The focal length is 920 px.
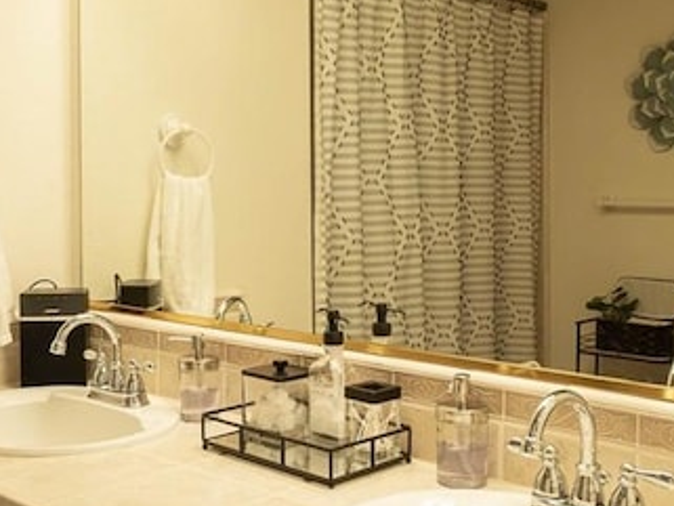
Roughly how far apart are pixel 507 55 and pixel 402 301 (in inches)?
17.7

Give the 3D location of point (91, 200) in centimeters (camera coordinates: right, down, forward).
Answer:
(-58, -12, 214)

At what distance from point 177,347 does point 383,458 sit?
61 cm

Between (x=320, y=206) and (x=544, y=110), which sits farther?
(x=320, y=206)

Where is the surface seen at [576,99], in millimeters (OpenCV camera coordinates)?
(350, -226, 1368)

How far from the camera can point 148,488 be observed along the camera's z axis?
1379 millimetres

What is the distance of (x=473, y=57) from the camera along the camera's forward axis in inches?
57.9

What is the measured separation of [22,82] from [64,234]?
368 millimetres

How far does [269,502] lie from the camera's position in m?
1.32

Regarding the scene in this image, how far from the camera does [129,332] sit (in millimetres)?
2030

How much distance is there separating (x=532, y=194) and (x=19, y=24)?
127cm

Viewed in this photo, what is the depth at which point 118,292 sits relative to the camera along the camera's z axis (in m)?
2.10

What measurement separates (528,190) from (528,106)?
129mm

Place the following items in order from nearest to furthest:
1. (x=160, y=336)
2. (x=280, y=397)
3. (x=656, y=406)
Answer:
1. (x=656, y=406)
2. (x=280, y=397)
3. (x=160, y=336)

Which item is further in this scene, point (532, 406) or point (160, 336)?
point (160, 336)

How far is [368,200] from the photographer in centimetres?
164

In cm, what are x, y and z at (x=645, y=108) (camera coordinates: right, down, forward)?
(43, -20, 130)

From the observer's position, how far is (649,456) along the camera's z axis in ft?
4.16

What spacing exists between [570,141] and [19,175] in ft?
4.17

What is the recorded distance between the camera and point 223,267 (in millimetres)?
1908

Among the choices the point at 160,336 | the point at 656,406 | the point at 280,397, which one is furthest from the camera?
the point at 160,336

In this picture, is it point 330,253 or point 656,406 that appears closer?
point 656,406

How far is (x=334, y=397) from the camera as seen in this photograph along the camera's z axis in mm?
1486
